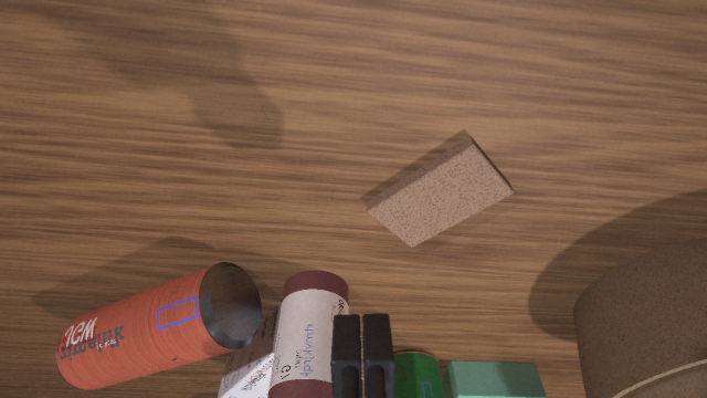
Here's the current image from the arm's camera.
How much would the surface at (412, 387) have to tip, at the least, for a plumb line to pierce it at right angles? 90°
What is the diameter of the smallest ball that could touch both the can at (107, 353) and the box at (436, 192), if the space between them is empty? 0.096 metres
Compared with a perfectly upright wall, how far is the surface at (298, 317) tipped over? 0°
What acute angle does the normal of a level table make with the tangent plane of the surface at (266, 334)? 0°
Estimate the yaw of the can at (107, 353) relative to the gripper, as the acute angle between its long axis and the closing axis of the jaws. 26°
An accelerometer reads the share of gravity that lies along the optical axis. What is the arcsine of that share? 47°
